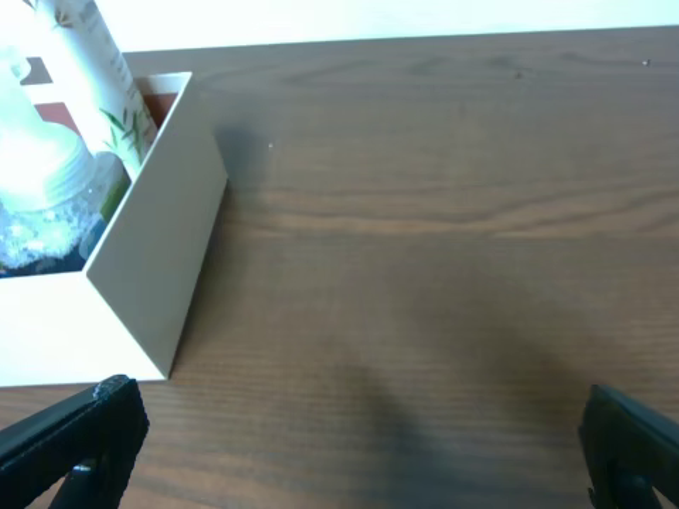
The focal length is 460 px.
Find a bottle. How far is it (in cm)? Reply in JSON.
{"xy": [84, 61], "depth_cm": 26.3}
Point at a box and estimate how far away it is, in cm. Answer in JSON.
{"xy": [74, 327], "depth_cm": 21.6}
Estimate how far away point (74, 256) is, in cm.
20.3
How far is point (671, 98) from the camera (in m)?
0.42
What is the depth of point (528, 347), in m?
0.25
